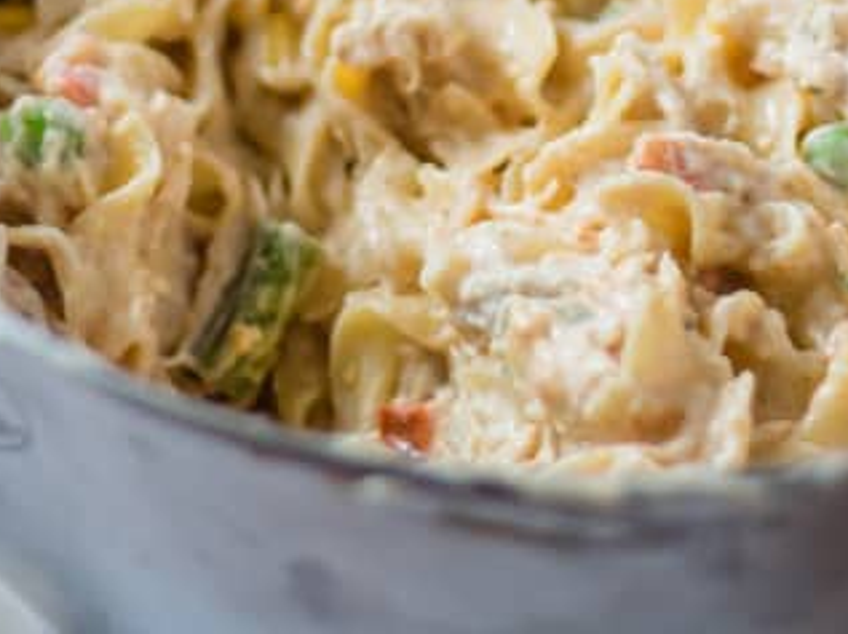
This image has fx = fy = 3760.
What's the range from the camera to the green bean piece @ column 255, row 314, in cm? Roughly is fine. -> I'd estimate 42 centimetres.
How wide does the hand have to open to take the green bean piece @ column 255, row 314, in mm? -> Close to 8 millimetres.
